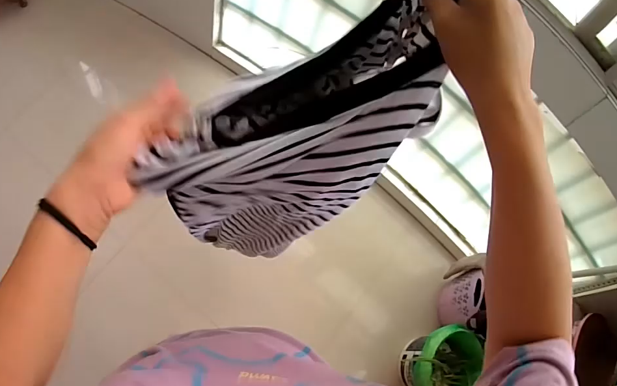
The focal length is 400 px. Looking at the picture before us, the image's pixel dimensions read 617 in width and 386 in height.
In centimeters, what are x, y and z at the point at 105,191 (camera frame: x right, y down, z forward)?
(-16.4, -0.4, 29.7)

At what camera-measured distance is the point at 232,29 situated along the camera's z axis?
1466 millimetres

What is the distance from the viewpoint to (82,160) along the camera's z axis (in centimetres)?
28.0

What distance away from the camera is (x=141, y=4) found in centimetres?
149.7

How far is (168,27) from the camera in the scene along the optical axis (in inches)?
61.22

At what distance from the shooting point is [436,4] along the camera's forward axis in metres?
0.267

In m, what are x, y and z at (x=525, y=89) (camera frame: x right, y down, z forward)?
(0.164, -0.079, 0.257)

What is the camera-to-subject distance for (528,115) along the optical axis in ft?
0.851

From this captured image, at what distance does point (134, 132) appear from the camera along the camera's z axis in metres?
0.309

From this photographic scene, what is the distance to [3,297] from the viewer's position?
232 millimetres

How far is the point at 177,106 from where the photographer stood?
34.5 centimetres
